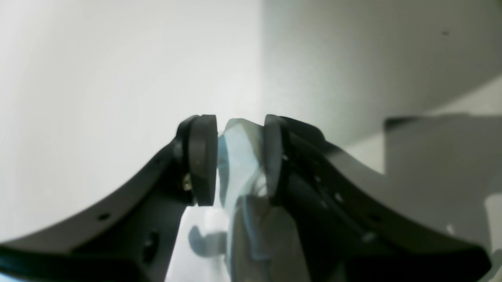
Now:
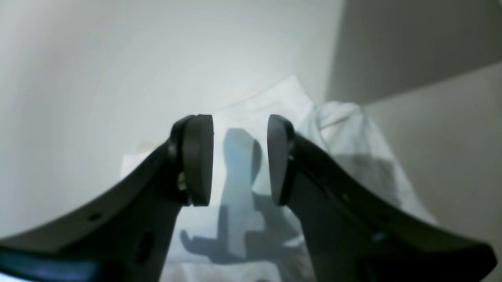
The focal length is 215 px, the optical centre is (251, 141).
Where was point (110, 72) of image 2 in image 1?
[72, 154]
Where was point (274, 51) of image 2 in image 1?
[199, 112]
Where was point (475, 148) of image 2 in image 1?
[489, 219]
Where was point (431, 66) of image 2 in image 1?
[395, 99]
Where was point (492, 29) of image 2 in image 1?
[491, 20]
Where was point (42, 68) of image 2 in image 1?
[30, 156]
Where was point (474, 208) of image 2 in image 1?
out of view
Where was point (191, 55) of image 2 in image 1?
[128, 129]
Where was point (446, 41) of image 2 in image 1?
[413, 57]
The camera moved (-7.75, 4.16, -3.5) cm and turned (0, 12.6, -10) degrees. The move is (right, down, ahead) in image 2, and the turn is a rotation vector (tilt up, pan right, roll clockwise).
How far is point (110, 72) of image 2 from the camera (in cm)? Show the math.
In image 1: (72, 154)
Lens distortion: small
Corrected for the turn = (72, 154) rotated by (0, -12.6, 10) degrees = (-27, 113)
Parallax in x = -27 − 110 = -137 px
Pixels from centre = -27 − 251 = -278 px
Depth = (focal length × move right − pixels from centre × move ahead) ÷ parallax = (215 × (-7.75) − (-278) × (-3.5)) ÷ (-137) = (-1666.25 − 973) ÷ (-137) = -2639.25 ÷ (-137) = 19.3 cm
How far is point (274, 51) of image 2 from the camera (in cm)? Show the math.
In image 1: (199, 112)
Lens distortion: small
Corrected for the turn = (199, 112) rotated by (0, -12.6, 10) degrees = (152, 96)
Parallax in x = 152 − 274 = -122 px
Pixels from centre = 152 − 251 = -99 px
Depth = (focal length × move right − pixels from centre × move ahead) ÷ parallax = (215 × (-7.75) − (-99) × (-3.5)) ÷ (-122) = (-1666.25 − 346.5) ÷ (-122) = -2012.75 ÷ (-122) = 16.5 cm
